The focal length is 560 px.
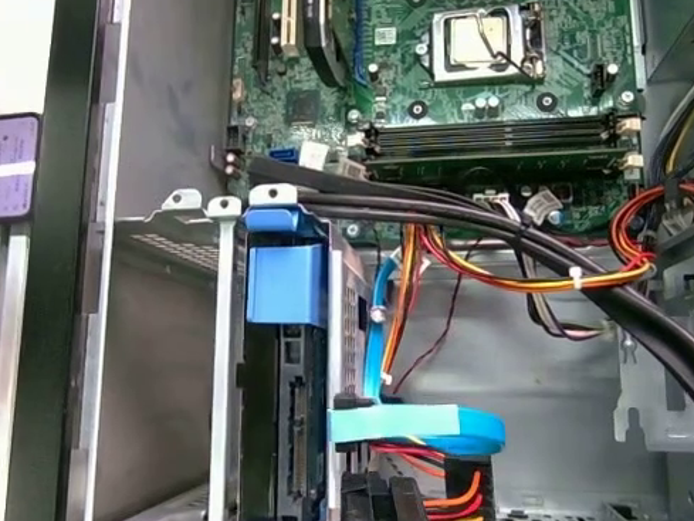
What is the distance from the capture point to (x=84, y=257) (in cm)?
19.2

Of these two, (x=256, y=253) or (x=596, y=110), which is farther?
(x=596, y=110)

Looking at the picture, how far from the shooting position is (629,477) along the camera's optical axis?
30.1 cm

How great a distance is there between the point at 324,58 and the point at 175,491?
0.233 meters

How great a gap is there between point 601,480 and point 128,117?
1.009ft

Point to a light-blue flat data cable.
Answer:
[417, 429]

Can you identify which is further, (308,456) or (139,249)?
(139,249)

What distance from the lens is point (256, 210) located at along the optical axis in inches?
7.63

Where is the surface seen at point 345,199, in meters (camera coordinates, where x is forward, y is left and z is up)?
(0.265, 0.001, 0.028)

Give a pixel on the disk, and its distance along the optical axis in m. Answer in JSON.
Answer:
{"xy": [295, 429], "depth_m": 0.186}

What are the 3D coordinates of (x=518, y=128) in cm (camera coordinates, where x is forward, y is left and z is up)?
(32.4, -9.9, 7.6)

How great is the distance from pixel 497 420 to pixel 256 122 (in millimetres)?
254

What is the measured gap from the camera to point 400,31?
0.356 m

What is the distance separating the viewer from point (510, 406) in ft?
1.045

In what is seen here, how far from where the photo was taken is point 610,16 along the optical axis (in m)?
0.335

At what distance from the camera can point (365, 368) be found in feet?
0.842

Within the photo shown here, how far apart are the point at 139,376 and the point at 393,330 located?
118mm

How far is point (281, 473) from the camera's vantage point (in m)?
0.183

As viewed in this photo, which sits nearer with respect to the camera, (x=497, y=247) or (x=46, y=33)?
(x=497, y=247)
